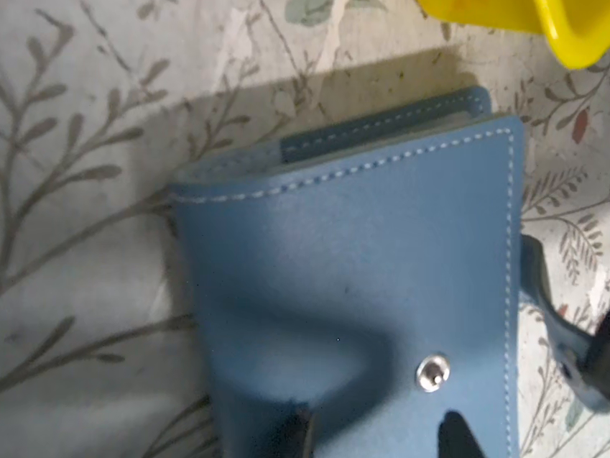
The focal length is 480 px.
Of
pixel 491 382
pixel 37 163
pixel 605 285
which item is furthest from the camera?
pixel 605 285

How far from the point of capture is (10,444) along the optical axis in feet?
0.294

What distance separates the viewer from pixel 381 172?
84 millimetres

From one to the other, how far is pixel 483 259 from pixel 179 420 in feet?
0.220

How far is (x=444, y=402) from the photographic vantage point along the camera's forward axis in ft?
0.352

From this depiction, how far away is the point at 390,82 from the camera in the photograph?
0.351 ft

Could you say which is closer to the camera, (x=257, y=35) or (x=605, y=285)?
(x=257, y=35)

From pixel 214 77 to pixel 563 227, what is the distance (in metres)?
0.124

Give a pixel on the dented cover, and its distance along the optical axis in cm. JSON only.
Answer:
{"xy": [355, 257], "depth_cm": 8.8}

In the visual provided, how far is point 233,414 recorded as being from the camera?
3.69 inches

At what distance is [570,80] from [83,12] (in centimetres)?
13.3

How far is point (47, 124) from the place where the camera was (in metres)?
0.079

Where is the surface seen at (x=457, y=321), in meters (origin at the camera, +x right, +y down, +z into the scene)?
(0.033, 0.018, 0.101)

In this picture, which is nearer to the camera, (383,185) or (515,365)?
(383,185)

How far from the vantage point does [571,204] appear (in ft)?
0.499

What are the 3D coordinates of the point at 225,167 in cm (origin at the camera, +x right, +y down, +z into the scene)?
(-1.4, -1.1, 9.2)

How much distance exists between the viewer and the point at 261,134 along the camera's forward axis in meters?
0.096
